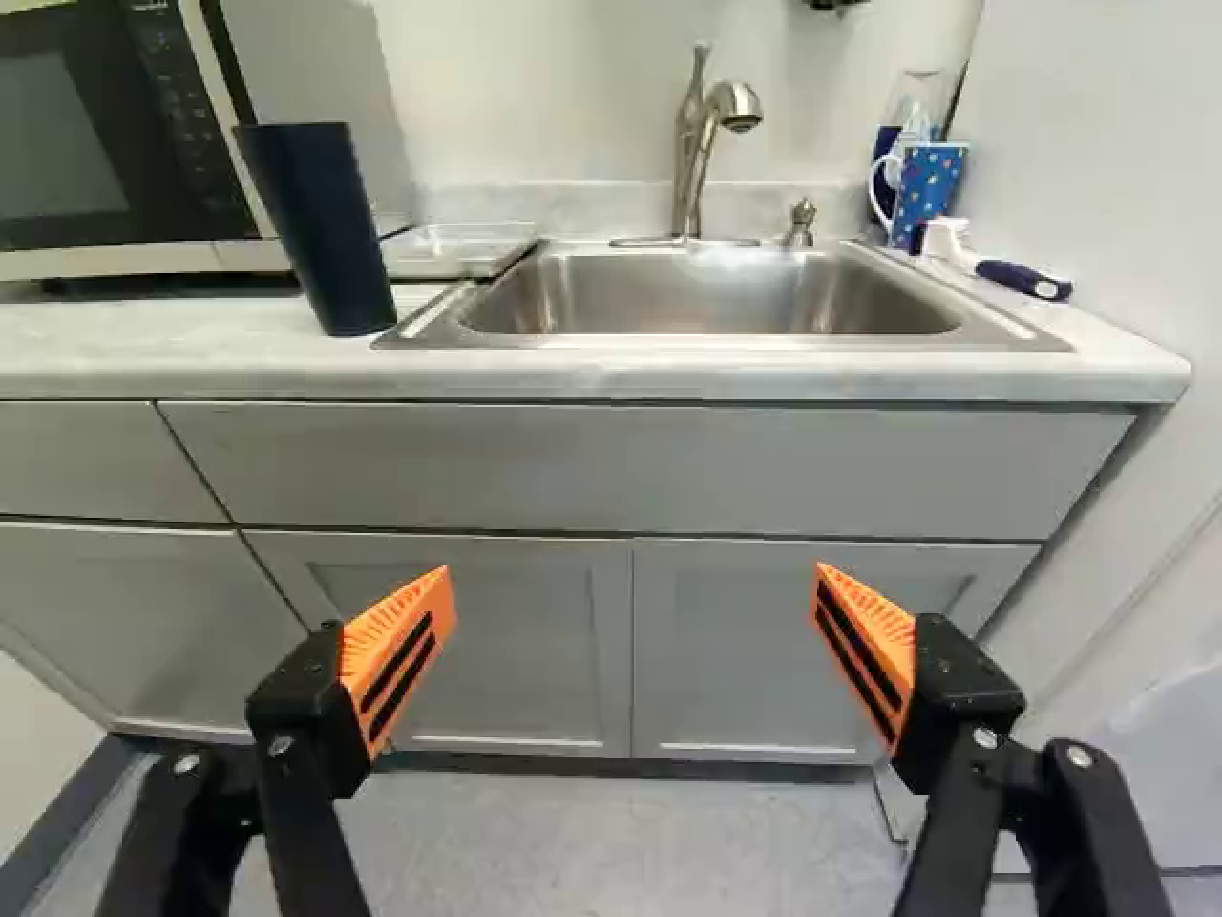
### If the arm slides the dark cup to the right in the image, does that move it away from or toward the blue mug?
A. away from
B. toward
B

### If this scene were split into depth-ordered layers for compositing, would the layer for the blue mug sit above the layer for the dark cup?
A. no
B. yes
A

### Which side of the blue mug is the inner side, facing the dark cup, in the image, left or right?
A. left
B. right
A

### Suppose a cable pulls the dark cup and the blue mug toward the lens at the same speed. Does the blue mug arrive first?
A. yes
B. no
B

